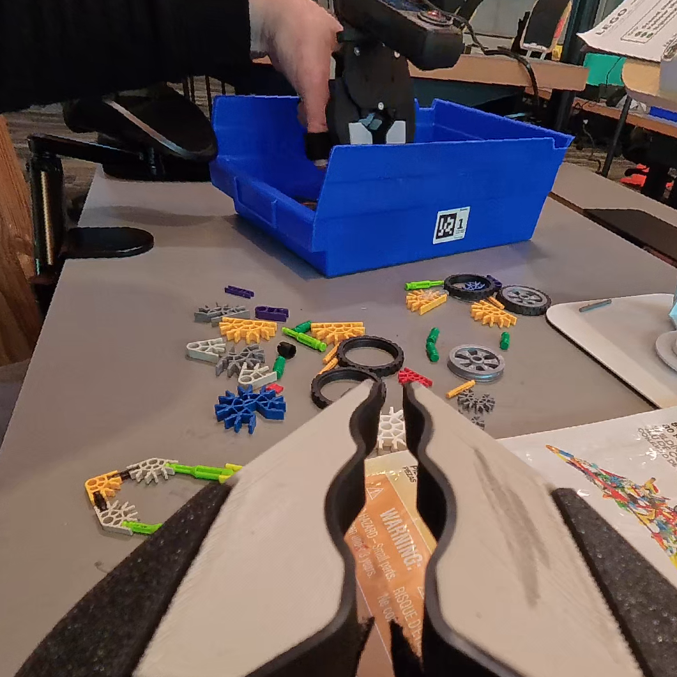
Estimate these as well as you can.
the spot at (x=580, y=9) distance to camera: 1.111m.
the spot at (x=176, y=649) depth value: 0.062m.
distance from camera to the spot at (x=44, y=651): 0.065m.
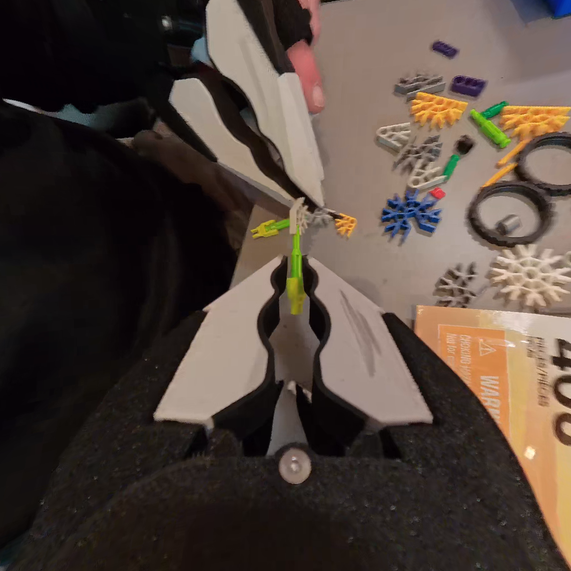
the spot at (x=544, y=101) distance to camera: 0.188m.
the spot at (x=86, y=488) depth value: 0.053m.
distance from camera to the spot at (x=314, y=50): 0.264m.
